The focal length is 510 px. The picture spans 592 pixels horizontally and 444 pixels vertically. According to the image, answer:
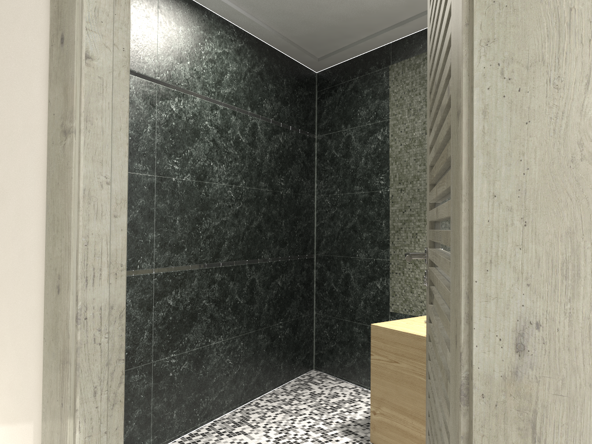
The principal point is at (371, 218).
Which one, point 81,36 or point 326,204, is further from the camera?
point 326,204

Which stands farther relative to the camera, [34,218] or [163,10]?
[163,10]

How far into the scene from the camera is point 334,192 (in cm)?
454

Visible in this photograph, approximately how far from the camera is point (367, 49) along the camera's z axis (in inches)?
164

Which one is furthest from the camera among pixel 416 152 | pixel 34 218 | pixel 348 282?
pixel 348 282

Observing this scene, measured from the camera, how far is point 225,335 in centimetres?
357

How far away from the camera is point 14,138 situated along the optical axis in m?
1.62

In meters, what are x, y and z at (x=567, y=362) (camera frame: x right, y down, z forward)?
(0.26, 0.19, 0.68)

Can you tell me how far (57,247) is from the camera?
1425 mm

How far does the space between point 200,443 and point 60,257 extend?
2115 mm

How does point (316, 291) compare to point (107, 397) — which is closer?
point (107, 397)

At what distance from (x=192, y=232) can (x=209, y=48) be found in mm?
1249

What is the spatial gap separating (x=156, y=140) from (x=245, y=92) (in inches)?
38.4

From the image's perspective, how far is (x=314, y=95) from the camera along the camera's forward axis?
188 inches

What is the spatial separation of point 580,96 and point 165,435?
10.5 feet

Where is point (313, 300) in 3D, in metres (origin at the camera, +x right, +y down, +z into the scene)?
(-0.55, 0.77, 4.72)

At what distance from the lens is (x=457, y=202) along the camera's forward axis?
948 millimetres

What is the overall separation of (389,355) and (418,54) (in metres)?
2.19

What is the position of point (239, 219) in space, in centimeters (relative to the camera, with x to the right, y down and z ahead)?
(-98, 1, 372)

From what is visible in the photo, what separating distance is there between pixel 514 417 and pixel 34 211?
4.93 feet

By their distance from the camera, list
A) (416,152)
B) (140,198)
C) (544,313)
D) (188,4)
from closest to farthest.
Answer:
(544,313) → (140,198) → (188,4) → (416,152)

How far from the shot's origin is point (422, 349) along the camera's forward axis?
2.80 m

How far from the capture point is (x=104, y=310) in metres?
1.43
